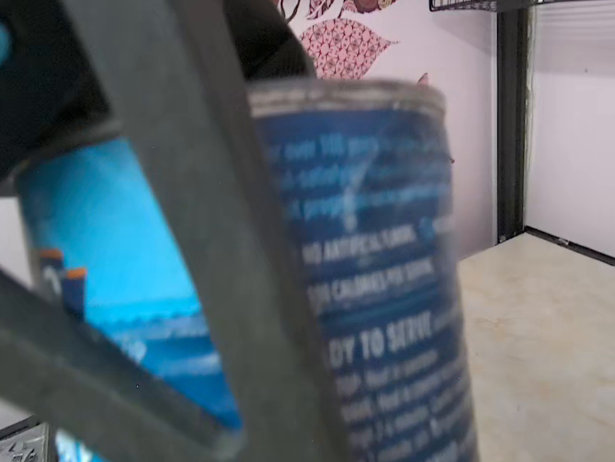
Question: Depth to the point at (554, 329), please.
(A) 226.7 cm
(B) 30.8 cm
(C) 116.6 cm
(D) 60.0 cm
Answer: D

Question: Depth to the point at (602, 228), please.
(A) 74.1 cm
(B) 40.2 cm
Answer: A

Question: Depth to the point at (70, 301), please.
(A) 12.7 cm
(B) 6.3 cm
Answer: B

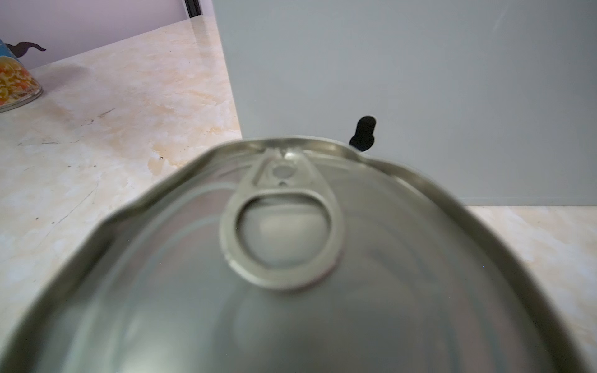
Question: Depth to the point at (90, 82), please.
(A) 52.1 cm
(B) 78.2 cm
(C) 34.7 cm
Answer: C

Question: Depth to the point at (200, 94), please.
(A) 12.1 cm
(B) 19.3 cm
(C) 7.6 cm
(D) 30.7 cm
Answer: D

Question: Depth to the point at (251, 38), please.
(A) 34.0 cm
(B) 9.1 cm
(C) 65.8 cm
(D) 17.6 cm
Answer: B

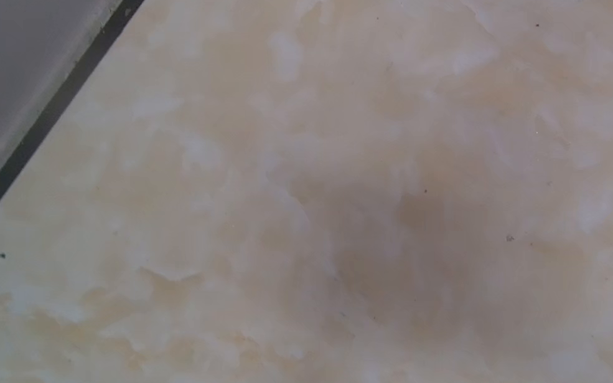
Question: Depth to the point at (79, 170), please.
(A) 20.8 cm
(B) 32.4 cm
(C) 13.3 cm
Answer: A

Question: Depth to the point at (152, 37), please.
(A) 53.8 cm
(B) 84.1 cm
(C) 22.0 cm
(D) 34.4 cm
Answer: C

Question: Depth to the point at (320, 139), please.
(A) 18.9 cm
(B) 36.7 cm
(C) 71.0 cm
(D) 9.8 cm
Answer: A

